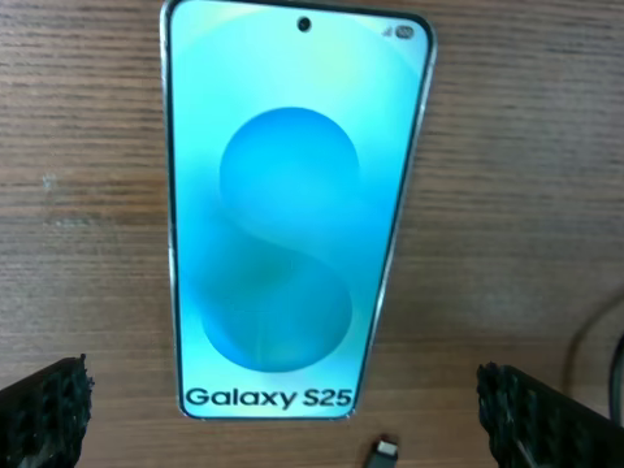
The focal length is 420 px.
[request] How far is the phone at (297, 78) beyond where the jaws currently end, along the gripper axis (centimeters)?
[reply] approximately 4.9 centimeters
